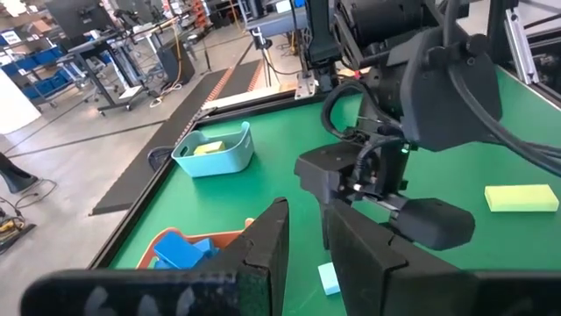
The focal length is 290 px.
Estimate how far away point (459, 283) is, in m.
0.040
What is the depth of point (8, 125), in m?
4.447
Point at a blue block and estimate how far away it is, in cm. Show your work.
Location: (176, 251)
Endpoints: (169, 263), (185, 242)
Size in pixels = √((185 − 169)² + (263 − 242)²) = 26 px
Physical size ≈ 2.9 cm
Depth = focal length × physical size ÷ size in pixels = 290 × 2.9 ÷ 26 = 32.3 cm
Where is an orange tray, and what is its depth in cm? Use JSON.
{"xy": [221, 238], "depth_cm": 38.1}
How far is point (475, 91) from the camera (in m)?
0.177
